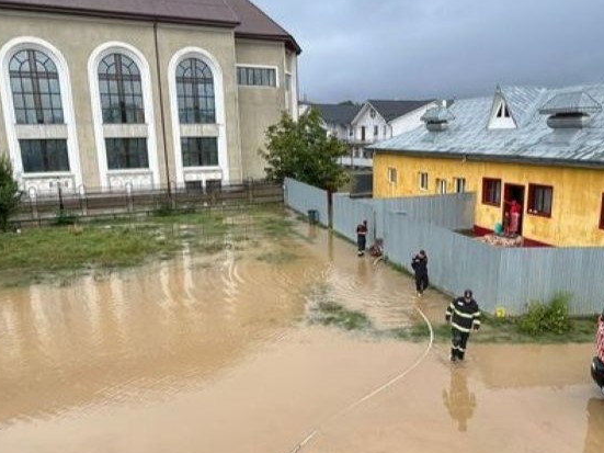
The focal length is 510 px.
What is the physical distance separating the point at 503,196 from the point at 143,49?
25.0 metres

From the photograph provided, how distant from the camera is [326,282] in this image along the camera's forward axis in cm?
1543

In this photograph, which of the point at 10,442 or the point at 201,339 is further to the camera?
the point at 201,339

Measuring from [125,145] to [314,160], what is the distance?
42.7ft

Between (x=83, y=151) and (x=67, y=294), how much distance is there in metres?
20.8

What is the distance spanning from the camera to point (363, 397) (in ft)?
27.9

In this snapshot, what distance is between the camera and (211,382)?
9422mm

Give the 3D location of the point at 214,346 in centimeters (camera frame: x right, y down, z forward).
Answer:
(-181, 255, 1108)

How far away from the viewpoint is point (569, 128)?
56.9 feet

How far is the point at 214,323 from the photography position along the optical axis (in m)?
12.4

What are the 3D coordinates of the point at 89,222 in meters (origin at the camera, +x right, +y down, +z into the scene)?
(-10.59, -0.20, 26.99)

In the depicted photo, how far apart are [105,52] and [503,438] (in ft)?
108

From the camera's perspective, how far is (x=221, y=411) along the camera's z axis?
328 inches

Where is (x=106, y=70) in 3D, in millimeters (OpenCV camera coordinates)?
(-12039, -9735, 33547)

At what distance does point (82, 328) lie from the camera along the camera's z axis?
12344mm

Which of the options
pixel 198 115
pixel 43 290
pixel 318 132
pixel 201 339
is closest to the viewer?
pixel 201 339

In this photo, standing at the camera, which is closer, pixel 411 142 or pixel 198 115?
pixel 411 142

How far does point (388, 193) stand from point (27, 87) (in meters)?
22.4

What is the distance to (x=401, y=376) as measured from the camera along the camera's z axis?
9.20 meters

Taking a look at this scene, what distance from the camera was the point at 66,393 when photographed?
925cm

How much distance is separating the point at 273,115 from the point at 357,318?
95.4 feet

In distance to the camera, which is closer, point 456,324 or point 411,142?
point 456,324

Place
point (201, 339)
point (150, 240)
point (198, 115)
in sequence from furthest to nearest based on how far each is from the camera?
point (198, 115) → point (150, 240) → point (201, 339)
